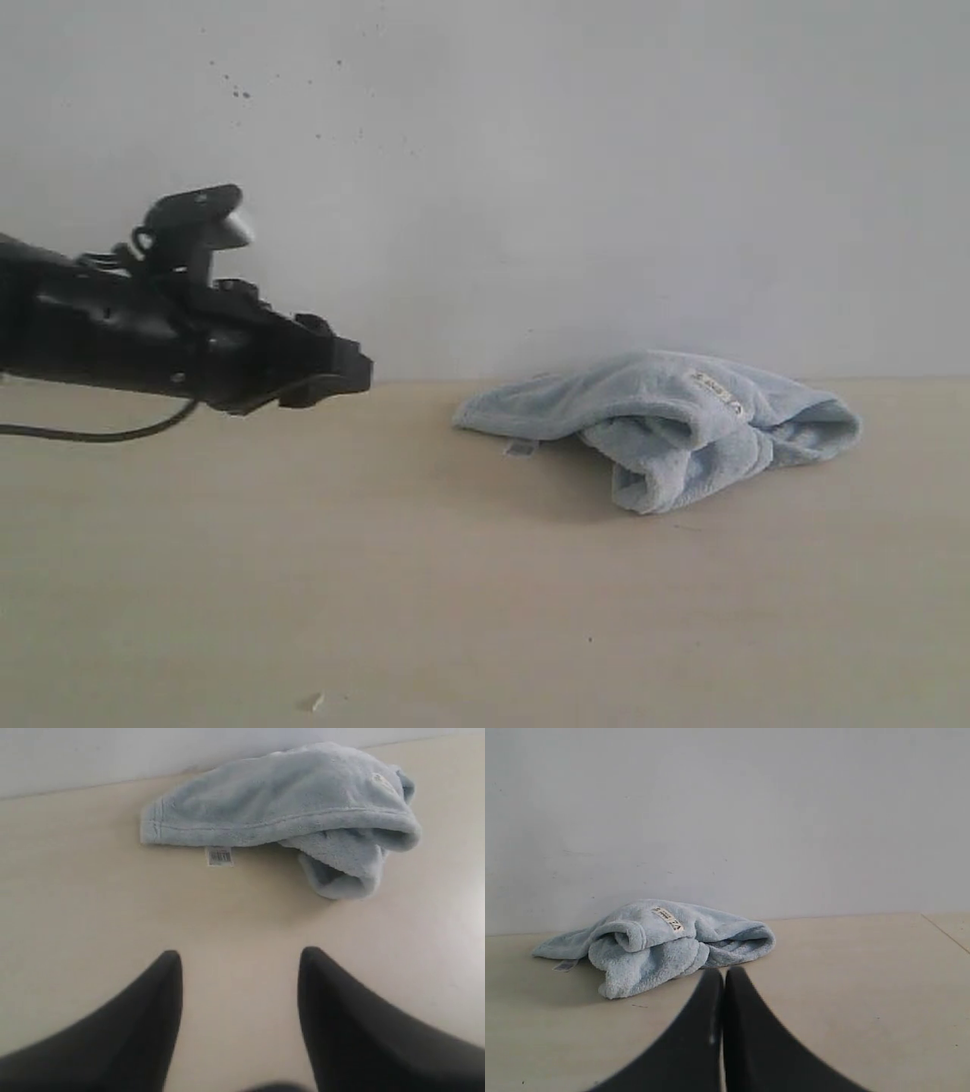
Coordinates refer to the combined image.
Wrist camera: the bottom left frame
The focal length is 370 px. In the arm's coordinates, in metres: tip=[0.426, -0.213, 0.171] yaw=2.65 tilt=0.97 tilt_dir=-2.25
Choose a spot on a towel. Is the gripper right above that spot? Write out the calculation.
Towel: at (288, 801)
Going straight down, the gripper lands at: (173, 1074)
Offset right in the image ≈ 0.083 m
Offset up in the image ≈ 0.245 m
Image right, in the arm's axes = (cos(yaw), sin(yaw)) = (cos(2.65), sin(2.65)) = (-0.882, 0.472)
Image up, in the arm's axes = (-sin(yaw), cos(yaw)) = (-0.472, -0.882)
Move = offset right × image right + offset up × image up = 0.083 × (-0.882, 0.472) + 0.245 × (-0.472, -0.882) = (-0.189, -0.177) m
New position = tip + move = (0.426, -0.213) + (-0.189, -0.177) = (0.237, -0.390) m
Distance to move = √((-0.189)² + (-0.177)²) = 0.259 m
Lined up (within 0.02 m)? 0.259 ≥ 0.02, so no
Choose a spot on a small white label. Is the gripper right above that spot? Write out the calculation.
Small white label: at (220, 855)
Going straight down, the gripper lands at: (173, 1074)
Offset right in the image ≈ 0.029 m
Offset up in the image ≈ 0.212 m
Image right, in the arm's axes = (cos(yaw), sin(yaw)) = (cos(2.65), sin(2.65)) = (-0.882, 0.472)
Image up, in the arm's axes = (-sin(yaw), cos(yaw)) = (-0.472, -0.882)
Move = offset right × image right + offset up × image up = 0.029 × (-0.882, 0.472) + 0.212 × (-0.472, -0.882) = (-0.126, -0.173) m
New position = tip + move = (0.426, -0.213) + (-0.126, -0.173) = (0.300, -0.386) m
Distance to move = √((-0.126)² + (-0.173)²) = 0.214 m
Lined up (within 0.02 m)? 0.214 ≥ 0.02, so no
